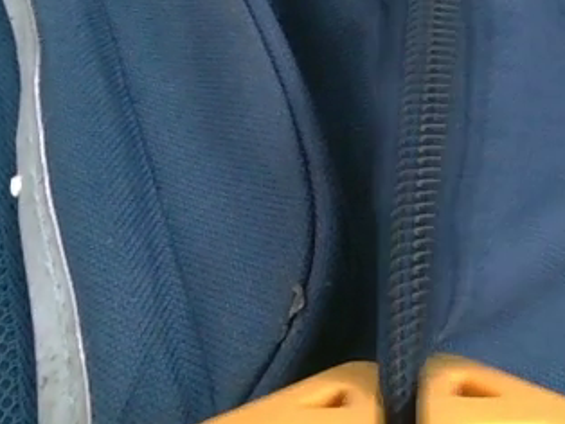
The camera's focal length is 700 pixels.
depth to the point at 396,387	81mm
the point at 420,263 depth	88mm
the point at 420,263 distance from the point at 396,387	16mm
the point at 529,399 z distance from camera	76mm
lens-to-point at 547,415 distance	72mm
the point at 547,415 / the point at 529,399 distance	4mm
